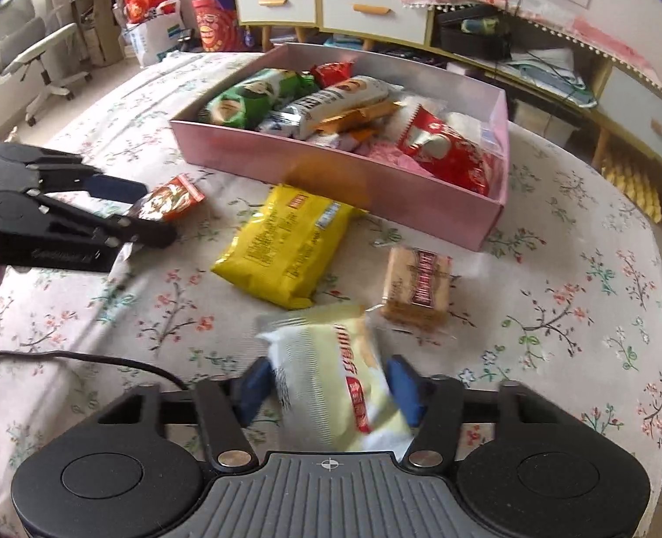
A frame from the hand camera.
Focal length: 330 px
nearest pick (pixel column 316, row 70, pixel column 294, row 205): pixel column 294, row 205
range to pixel column 298, row 118 (inches): 9.3
3D distance between pixel column 272, row 318 and pixel column 399, row 121 (inches): 7.4
